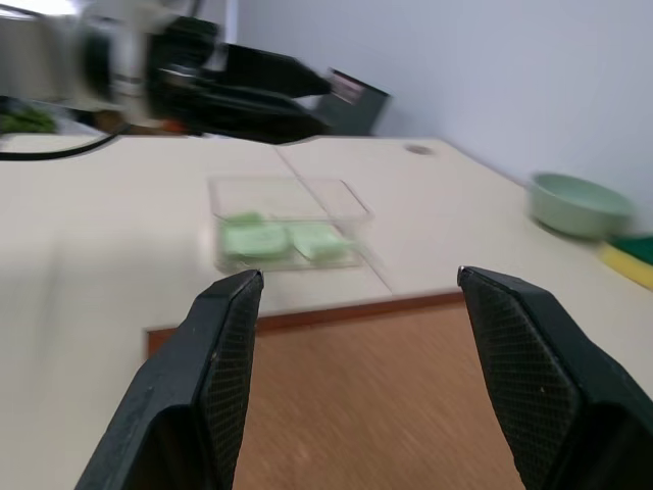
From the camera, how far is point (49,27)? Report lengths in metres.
0.198

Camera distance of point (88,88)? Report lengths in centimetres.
21.6

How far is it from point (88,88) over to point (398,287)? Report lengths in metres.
0.291

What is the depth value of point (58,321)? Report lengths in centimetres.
29.4

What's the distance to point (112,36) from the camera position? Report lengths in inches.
7.8

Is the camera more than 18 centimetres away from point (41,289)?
yes

